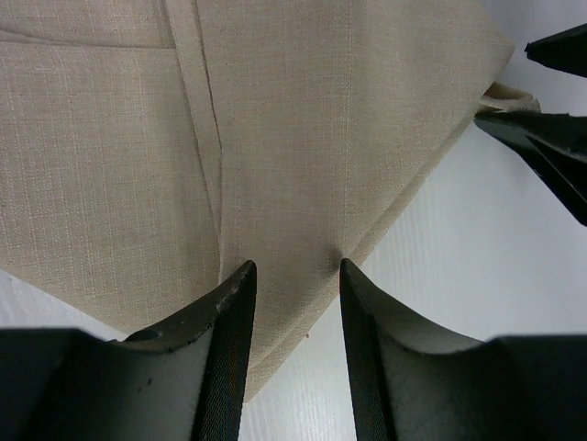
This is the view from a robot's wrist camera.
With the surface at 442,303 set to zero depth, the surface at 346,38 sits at -7.1 cm.
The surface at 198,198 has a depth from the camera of 15.6 cm.
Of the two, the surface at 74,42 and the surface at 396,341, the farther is the surface at 74,42.
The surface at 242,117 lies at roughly 15.5 cm from the camera.
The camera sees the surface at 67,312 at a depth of 15.4 cm.
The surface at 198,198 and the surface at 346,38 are 9.2 cm apart.
